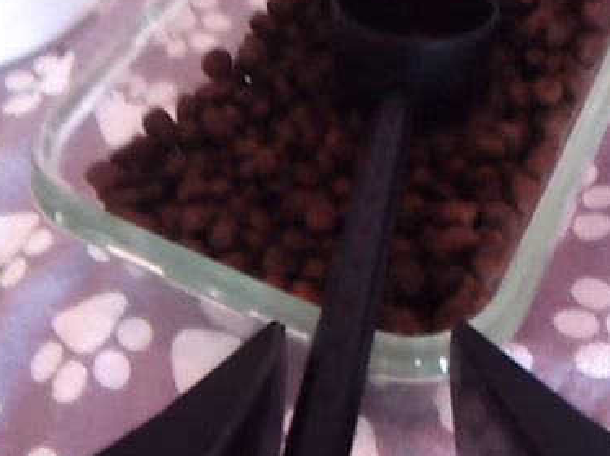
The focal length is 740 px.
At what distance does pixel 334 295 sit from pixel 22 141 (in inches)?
6.40

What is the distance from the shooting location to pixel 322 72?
215 mm

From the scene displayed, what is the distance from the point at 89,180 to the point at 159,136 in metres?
0.02

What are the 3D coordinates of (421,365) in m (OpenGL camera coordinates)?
(0.021, -0.025, -0.136)

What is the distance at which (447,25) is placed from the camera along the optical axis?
20.0 centimetres

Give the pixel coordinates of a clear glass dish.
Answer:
[540,244]

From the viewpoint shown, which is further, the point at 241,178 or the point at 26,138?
the point at 26,138

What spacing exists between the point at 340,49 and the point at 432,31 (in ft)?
0.11

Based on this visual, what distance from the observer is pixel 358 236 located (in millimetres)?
145

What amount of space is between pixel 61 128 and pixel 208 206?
3.8 cm

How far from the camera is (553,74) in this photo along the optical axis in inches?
7.54

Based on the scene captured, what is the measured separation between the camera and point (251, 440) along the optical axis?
0.345 feet

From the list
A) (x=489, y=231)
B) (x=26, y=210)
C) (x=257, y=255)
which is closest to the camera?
(x=489, y=231)

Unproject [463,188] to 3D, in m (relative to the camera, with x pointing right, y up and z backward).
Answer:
(0.039, 0.010, -0.178)

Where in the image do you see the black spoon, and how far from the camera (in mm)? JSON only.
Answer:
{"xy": [388, 121], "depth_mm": 172}

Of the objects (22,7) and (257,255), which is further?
(22,7)

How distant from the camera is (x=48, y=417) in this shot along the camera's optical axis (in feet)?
0.67

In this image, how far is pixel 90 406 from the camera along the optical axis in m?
0.20

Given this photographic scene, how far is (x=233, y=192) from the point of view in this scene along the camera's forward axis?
195 millimetres
